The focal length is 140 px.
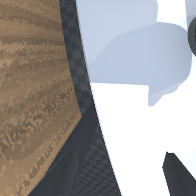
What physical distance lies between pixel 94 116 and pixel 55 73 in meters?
0.316

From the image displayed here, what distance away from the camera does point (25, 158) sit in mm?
435

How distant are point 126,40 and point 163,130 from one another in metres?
0.097

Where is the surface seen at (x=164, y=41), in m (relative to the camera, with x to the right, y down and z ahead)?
(0.057, -0.050, 0.108)

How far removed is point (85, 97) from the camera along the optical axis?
0.982 meters

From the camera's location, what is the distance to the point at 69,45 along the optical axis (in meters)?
0.894

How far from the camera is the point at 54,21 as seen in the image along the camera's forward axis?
76.3cm

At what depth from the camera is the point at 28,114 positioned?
1.673 feet

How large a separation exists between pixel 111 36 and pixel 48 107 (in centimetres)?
59.9

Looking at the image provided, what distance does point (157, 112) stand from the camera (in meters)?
0.129

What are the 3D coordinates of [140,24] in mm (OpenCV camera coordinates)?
(35, -64, 108)

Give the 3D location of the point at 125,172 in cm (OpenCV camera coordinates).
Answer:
(3.1, 9.4, 16.1)

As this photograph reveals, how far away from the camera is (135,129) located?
0.140 metres

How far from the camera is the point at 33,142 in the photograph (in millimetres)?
502

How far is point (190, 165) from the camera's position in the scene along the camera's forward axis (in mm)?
142
